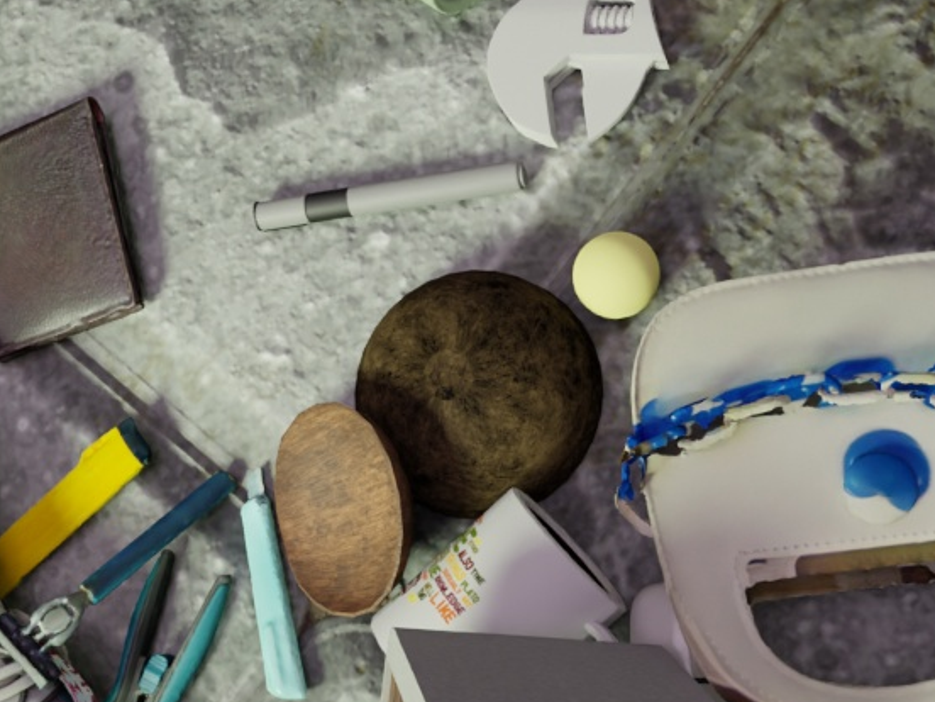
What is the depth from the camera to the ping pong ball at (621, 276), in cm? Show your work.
Edges: (570, 274), (661, 275)
True span parallel to the image plane ≈ 4.2 cm
Span in pixels = √((661 − 570)² + (275 − 274)²) = 91 px
Focal length ≈ 1550 px
Depth = focal length × true span ÷ span in pixels = 1550 × 4.2 ÷ 91 = 71.5 cm
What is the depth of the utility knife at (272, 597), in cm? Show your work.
Edges: (249, 467), (288, 701)
True span parallel to the image plane ≈ 11.9 cm
Span in pixels = √((288 − 249)² + (701 − 467)²) = 237 px
Depth = focal length × true span ÷ span in pixels = 1550 × 11.9 ÷ 237 = 77.8 cm
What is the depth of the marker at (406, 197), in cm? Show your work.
Edges: (252, 218), (526, 175)
True span parallel to the image plane ≈ 14.0 cm
Span in pixels = √((526 − 252)² + (218 − 175)²) = 277 px
Depth = focal length × true span ÷ span in pixels = 1550 × 14.0 ÷ 277 = 78.3 cm
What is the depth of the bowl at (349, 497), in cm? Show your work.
Edges: (319, 403), (361, 616)
True span parallel to the image plane ≈ 10.3 cm
Span in pixels = √((361 − 319)² + (616 − 403)²) = 217 px
Depth = focal length × true span ÷ span in pixels = 1550 × 10.3 ÷ 217 = 73.6 cm
